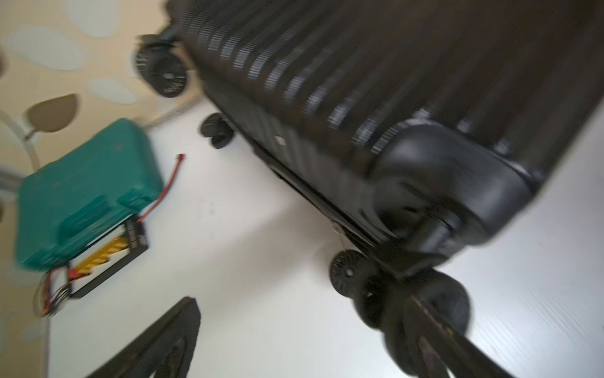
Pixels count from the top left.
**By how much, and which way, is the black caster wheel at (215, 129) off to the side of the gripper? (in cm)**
Roughly 16.2 cm to the left.

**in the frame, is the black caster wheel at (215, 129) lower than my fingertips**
No.

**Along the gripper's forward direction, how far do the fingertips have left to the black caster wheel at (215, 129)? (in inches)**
About 13.4 in.

